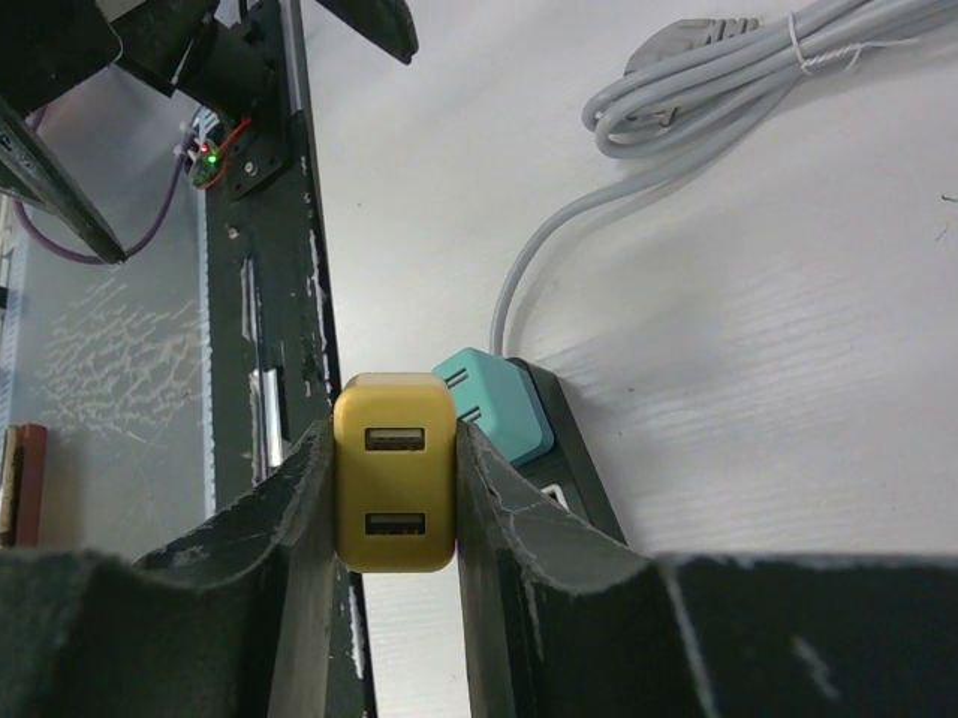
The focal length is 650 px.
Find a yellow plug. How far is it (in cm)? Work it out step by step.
Pixel: (395, 407)
Edge pixels: (395, 374), (395, 572)
Span in pixels = 572 − 374 = 198 px
Real span ≈ 4.2 cm
Distance from the camera = focal length × real span / span in pixels = 650 × 4.2 / 198 = 13.8 cm
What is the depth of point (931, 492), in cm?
22.3
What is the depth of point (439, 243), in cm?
39.0
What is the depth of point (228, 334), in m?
0.491
